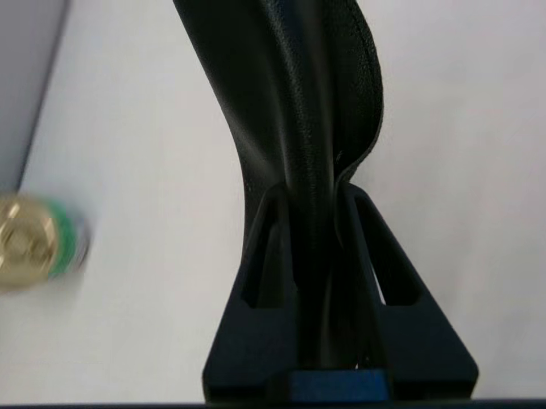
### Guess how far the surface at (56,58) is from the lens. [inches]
11.4 inches

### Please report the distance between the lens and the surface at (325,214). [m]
0.103 meters

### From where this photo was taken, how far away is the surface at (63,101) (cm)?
28.8 centimeters

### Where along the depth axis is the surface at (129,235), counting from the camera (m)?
0.274 meters

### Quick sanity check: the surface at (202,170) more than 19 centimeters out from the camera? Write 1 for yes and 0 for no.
1

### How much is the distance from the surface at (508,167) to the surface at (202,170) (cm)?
20.6 centimeters

